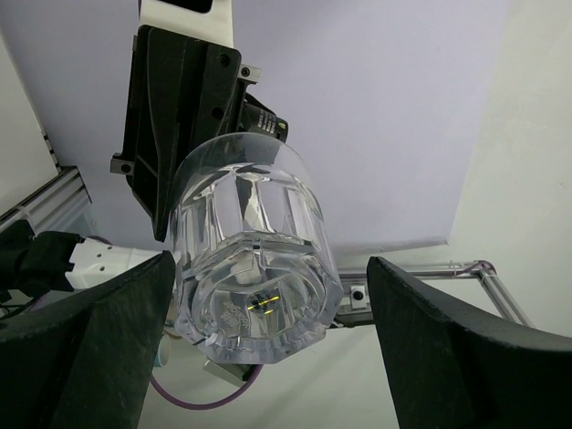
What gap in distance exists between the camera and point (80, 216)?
30.80 inches

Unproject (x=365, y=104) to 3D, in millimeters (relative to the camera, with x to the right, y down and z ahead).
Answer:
(154, -214, 697)

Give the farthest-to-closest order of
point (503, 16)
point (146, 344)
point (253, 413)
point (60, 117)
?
point (253, 413), point (60, 117), point (503, 16), point (146, 344)

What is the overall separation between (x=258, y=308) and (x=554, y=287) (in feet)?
3.64

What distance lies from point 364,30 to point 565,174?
55.8 cm

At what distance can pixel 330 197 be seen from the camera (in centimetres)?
80.5

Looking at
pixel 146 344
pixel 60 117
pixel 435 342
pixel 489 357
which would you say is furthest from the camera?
pixel 60 117

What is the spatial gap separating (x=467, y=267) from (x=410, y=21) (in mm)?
520

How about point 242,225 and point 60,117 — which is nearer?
point 242,225

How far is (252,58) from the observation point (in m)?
0.66

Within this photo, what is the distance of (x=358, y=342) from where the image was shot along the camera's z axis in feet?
3.48

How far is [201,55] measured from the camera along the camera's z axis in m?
0.21

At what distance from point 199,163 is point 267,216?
0.06 m

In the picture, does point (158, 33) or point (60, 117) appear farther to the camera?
point (60, 117)

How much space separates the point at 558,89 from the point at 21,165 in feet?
3.33

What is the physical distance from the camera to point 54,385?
0.07 meters

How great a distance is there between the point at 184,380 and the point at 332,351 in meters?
0.55

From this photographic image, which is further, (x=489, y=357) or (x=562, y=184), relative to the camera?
(x=562, y=184)

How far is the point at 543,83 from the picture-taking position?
68.9 centimetres

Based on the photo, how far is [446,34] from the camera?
0.63 m

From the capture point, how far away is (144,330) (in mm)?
118

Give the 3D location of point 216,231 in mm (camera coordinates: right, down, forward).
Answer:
(-25, 6, 129)

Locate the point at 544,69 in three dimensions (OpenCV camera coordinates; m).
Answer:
(0.491, -0.275, 0.677)
